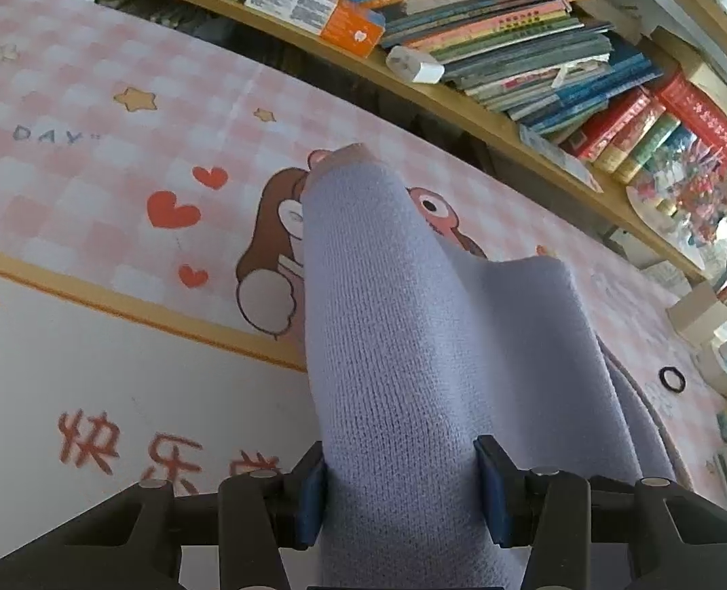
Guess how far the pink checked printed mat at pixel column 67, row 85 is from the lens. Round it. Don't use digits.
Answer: Thirty-one centimetres
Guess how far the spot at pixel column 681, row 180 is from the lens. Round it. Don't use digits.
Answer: Fifty-seven centimetres
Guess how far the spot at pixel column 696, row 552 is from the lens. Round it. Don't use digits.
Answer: Six centimetres
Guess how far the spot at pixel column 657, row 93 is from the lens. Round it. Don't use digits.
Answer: Fifty-five centimetres
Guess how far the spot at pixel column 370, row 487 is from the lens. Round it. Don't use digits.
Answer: Twelve centimetres
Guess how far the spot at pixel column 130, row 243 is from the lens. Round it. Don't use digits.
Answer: Twenty-five centimetres
